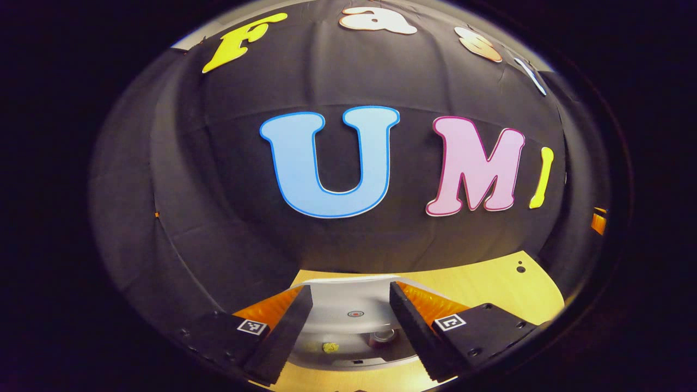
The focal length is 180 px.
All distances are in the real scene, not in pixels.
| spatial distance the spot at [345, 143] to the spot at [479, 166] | 37.0 cm |
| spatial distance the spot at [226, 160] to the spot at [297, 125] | 24.4 cm |
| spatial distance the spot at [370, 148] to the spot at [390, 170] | 8.0 cm |
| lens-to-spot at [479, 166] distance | 37.4 cm |
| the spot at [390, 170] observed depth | 41.0 cm |
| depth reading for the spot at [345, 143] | 38.1 cm |
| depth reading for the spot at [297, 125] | 35.8 cm |
